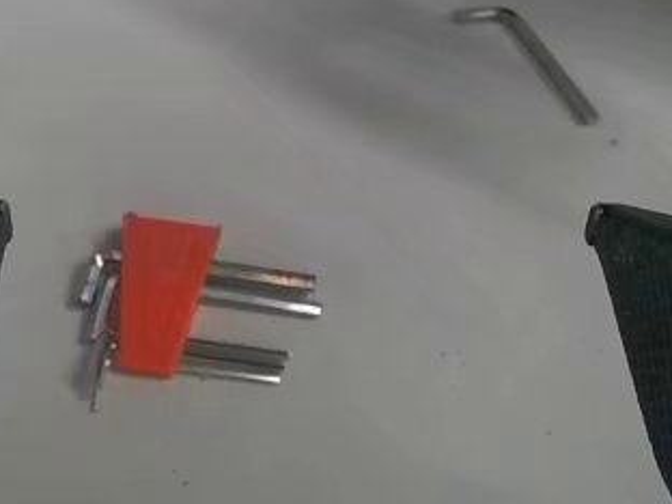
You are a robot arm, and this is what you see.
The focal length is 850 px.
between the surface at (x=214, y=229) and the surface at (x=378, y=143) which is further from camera Looks like the surface at (x=378, y=143).
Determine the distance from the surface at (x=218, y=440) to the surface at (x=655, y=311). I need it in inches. Looks like 5.5 inches.
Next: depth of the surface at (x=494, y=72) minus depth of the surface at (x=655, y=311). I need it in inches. That's about 9.0 inches.
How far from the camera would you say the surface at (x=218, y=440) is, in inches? 8.4 inches, roughly.
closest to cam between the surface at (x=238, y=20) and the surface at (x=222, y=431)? The surface at (x=222, y=431), it seems.
